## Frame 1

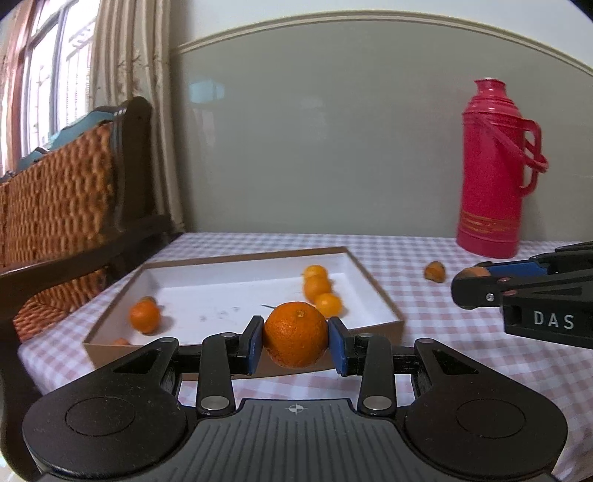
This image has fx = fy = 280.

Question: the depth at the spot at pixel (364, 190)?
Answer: 0.619 meters

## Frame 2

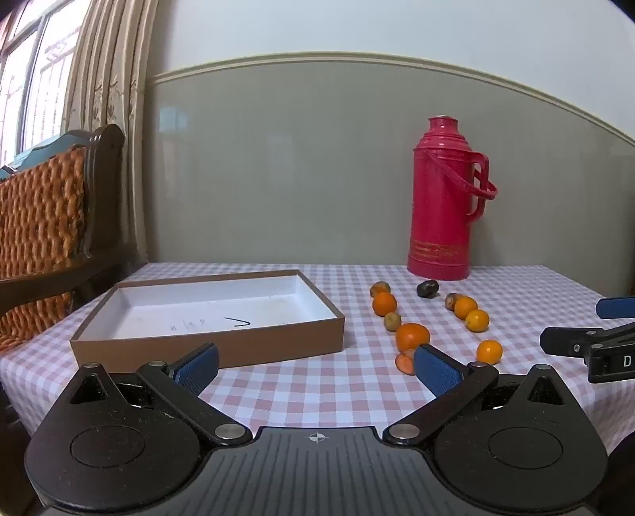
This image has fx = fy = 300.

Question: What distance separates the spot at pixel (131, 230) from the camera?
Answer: 0.697 meters

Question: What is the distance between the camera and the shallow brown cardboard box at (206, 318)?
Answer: 0.419 meters

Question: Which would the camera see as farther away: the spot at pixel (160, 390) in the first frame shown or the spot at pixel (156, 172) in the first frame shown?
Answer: the spot at pixel (156, 172) in the first frame shown

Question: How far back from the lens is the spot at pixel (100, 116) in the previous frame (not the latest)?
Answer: 0.570 meters

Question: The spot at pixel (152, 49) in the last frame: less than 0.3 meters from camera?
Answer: no

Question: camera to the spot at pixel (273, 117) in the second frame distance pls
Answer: 0.664 meters

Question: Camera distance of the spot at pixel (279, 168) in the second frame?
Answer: 0.701 meters

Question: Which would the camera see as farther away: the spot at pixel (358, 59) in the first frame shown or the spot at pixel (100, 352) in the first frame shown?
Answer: the spot at pixel (358, 59) in the first frame shown

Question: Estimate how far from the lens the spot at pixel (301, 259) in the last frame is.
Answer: 0.761 meters

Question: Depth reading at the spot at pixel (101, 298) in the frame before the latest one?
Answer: 0.381 meters

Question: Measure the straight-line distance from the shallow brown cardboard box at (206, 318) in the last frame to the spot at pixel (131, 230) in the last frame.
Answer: 0.482 meters

